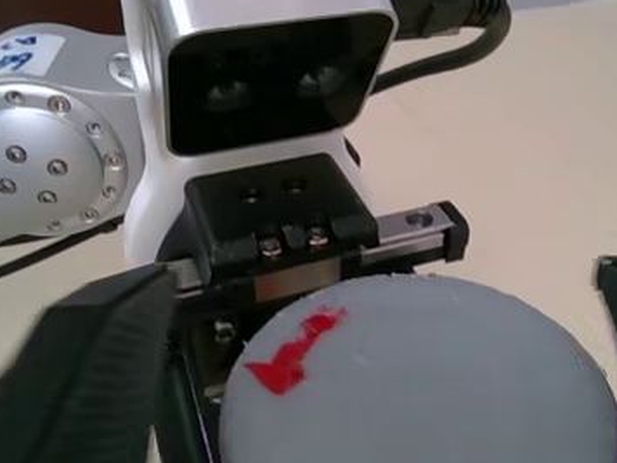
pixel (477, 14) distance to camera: 147 mm
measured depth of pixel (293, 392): 85 mm
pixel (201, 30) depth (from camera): 108 mm
